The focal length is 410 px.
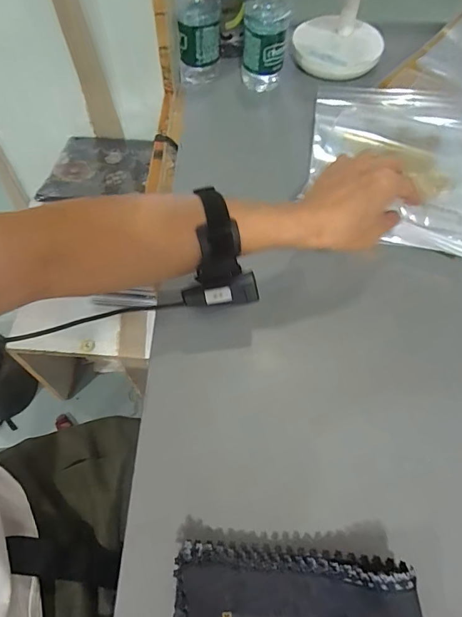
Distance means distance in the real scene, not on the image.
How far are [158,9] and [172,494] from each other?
573 mm

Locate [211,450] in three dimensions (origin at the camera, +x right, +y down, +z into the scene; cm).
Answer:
(-2.1, 14.8, 41.7)

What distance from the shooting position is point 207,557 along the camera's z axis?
30.8 cm

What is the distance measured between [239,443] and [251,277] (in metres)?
0.174

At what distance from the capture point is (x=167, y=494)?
0.404 metres

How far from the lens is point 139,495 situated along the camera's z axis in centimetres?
39.7

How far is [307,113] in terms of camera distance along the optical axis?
1.935ft

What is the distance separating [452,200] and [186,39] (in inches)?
16.24

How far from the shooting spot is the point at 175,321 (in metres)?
0.402

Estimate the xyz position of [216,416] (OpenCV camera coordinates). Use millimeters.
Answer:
(-16, 114, 421)

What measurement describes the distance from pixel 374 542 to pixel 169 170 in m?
0.489

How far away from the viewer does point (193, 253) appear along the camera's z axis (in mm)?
360

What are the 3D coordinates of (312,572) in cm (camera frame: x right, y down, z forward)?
(6.2, 20.2, 30.5)

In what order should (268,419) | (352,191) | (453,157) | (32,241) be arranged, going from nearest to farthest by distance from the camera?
(32,241) → (352,191) → (268,419) → (453,157)

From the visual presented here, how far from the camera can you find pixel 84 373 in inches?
44.32

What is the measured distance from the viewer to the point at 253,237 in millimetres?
363

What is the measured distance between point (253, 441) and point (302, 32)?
60.8cm

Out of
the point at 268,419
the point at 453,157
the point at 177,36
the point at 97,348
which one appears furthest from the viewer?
the point at 97,348

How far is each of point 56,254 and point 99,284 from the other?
45mm

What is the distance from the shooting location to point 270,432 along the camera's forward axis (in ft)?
1.390

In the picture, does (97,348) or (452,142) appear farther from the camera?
(97,348)

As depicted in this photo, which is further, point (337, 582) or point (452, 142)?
point (452, 142)
